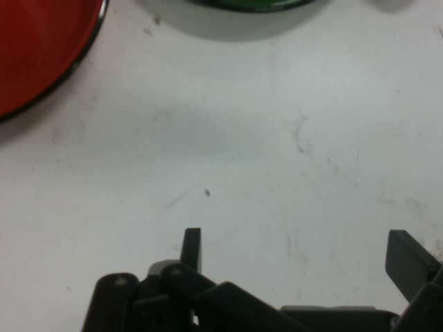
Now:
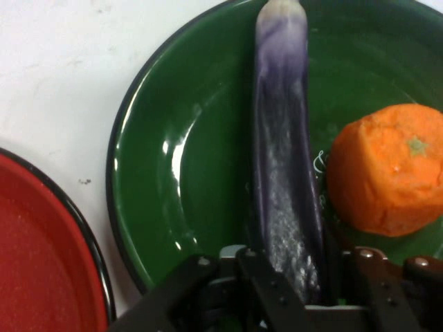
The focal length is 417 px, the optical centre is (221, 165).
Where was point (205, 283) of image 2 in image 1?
moved
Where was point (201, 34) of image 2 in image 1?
out of view
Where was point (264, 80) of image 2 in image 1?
out of view
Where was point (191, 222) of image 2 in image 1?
out of view
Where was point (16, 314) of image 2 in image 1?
out of view
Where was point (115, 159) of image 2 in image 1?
out of view
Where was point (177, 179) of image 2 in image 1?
out of view
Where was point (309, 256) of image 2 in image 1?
out of view
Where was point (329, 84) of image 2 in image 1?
out of view
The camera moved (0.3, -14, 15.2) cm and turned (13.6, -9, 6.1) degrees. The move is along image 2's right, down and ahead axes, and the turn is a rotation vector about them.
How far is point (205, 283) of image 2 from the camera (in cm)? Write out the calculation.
Match in image 1: it moved, so can't triangulate
Depth by eye ≈ 12.8 cm
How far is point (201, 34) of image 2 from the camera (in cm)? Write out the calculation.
Match in image 1: out of view, so can't triangulate
Depth by eye ≈ 24.5 cm
